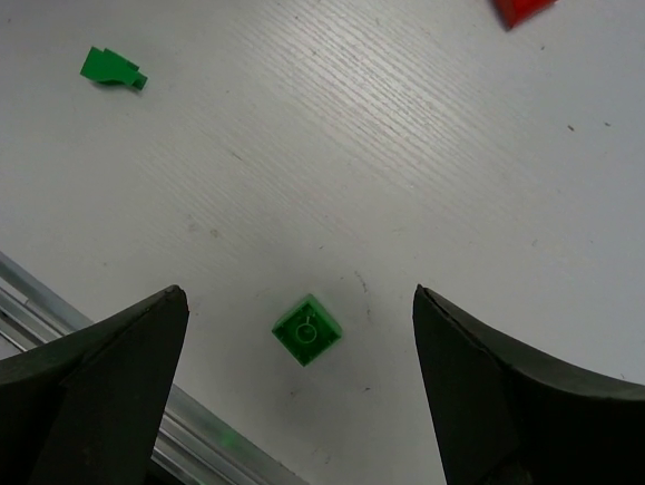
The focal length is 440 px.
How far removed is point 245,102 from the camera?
0.278m

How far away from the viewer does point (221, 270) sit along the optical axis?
295 mm

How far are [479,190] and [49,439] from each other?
26.2 centimetres

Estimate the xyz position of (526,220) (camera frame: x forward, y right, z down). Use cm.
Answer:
(28.0, 13.1, -1.4)

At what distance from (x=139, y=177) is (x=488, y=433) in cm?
26.8

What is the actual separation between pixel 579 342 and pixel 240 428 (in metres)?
0.241

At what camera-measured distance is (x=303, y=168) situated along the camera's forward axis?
0.283 m

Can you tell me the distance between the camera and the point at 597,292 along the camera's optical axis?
28.4cm

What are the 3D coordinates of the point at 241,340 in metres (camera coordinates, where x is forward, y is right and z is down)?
(0.301, -0.056, 0.068)

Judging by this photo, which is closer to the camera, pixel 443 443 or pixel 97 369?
pixel 97 369

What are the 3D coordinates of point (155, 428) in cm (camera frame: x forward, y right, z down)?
(12.1, -4.7, 5.2)

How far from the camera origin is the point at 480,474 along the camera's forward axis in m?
0.088

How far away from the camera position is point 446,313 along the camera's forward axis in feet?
0.382

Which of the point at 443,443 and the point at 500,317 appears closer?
the point at 443,443

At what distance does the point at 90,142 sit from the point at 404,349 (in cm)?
25.2

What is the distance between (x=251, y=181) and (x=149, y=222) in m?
0.075

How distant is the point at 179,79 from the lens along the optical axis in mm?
278

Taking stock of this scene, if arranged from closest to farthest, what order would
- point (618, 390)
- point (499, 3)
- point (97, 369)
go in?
point (618, 390) → point (97, 369) → point (499, 3)

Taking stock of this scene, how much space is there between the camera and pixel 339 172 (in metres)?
0.282

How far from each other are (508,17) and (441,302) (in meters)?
0.211

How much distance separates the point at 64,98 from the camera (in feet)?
0.931

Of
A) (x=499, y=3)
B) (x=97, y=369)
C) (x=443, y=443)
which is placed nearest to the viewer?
(x=97, y=369)

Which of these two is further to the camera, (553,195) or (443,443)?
(553,195)
